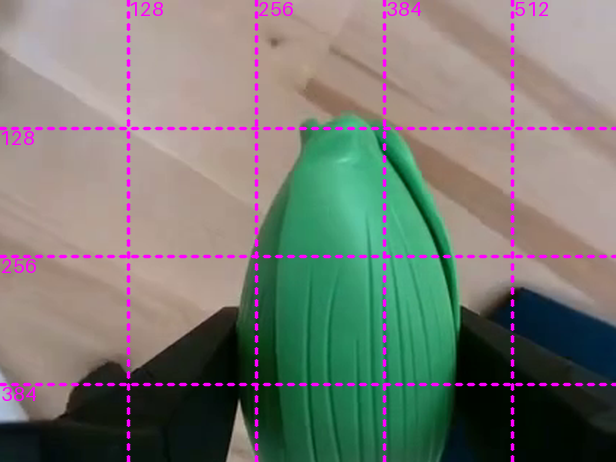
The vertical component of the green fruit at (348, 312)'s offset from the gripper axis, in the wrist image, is 1.8 cm up.
